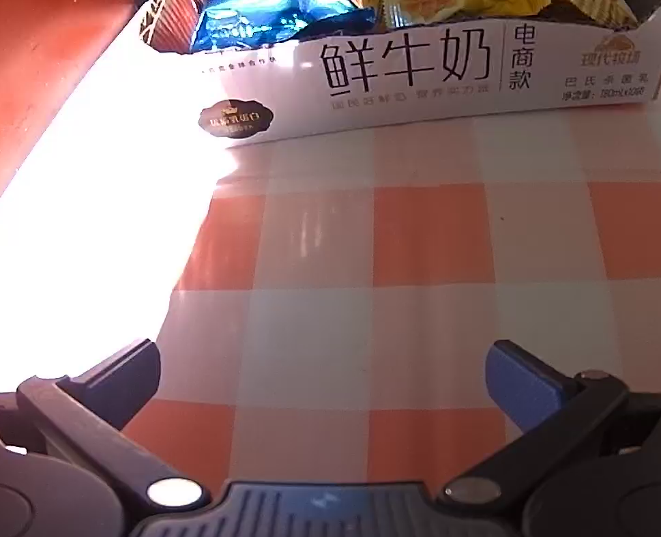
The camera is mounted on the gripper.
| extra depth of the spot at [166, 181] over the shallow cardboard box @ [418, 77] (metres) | 0.044 |
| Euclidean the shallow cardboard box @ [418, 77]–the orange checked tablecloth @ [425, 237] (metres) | 0.081 |
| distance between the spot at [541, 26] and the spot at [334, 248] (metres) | 0.148 |
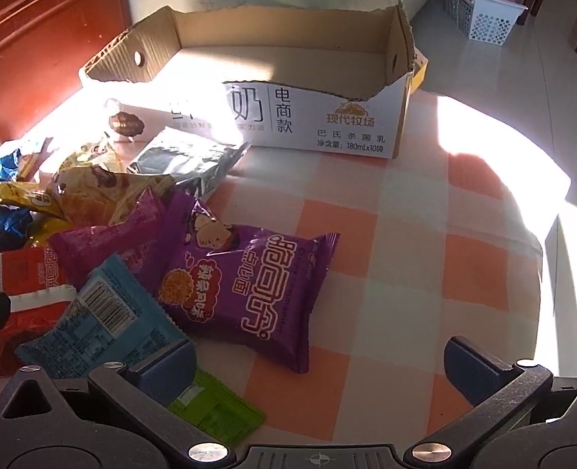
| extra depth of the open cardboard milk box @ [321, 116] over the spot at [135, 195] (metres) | 0.038 |
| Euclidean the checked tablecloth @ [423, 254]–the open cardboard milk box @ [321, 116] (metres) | 0.131 |
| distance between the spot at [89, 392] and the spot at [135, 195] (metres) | 0.194 |
